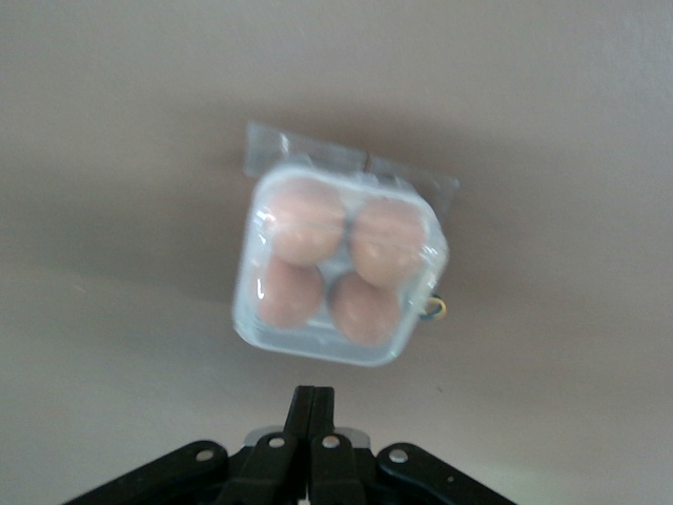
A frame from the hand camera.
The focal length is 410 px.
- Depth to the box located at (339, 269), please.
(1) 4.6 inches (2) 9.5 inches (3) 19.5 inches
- 2
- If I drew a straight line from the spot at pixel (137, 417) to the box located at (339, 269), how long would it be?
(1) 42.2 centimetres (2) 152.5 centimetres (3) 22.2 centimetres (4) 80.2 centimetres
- 3
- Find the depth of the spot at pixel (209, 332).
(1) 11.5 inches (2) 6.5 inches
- 1
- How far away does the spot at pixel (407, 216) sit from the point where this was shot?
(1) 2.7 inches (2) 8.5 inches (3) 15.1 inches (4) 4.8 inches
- 2
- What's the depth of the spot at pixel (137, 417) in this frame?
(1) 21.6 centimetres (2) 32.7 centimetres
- 2
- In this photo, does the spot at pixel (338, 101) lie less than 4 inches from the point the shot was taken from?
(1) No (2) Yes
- 1
